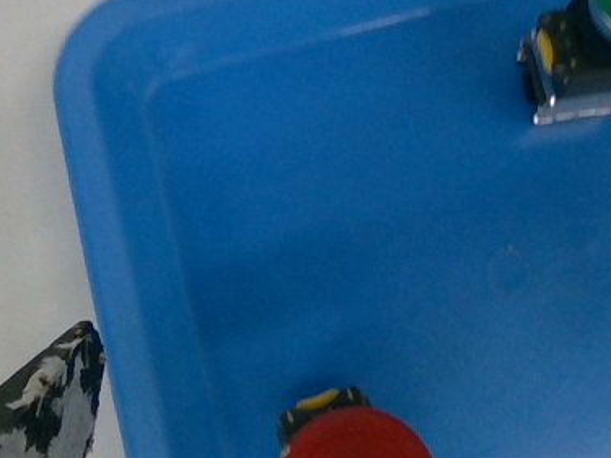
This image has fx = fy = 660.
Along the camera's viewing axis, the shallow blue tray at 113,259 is 21 cm out.
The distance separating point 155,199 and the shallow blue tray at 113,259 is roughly 4 cm.
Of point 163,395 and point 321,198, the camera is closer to point 163,395.
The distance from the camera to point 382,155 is 25 cm.
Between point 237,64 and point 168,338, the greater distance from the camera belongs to point 237,64.
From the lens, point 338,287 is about 24 cm away.
